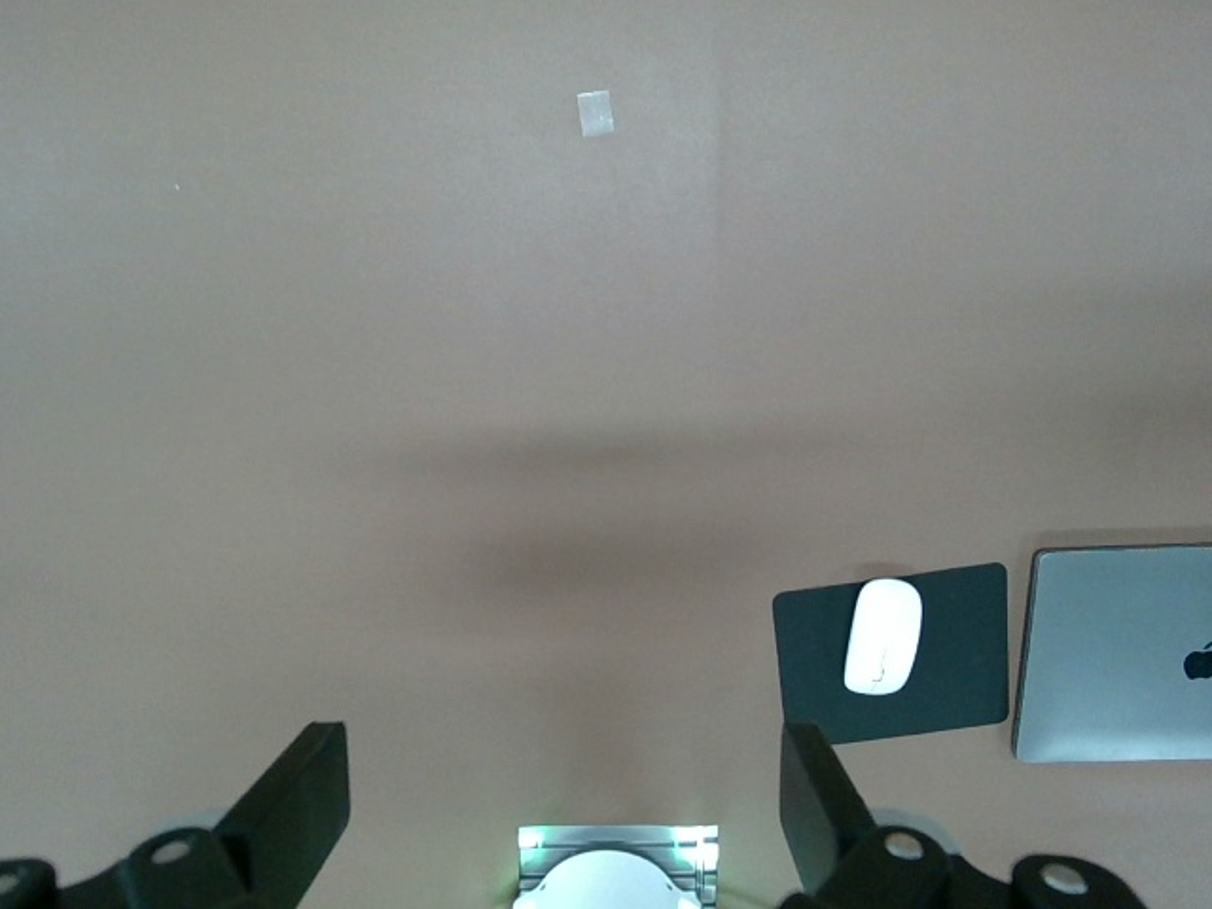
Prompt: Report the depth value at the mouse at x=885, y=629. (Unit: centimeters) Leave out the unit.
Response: 64.0

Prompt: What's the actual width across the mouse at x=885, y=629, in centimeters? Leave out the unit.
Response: 6.1

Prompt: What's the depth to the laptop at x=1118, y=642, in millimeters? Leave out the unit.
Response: 646

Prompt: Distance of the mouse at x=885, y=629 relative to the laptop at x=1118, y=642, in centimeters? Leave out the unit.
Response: 21.2

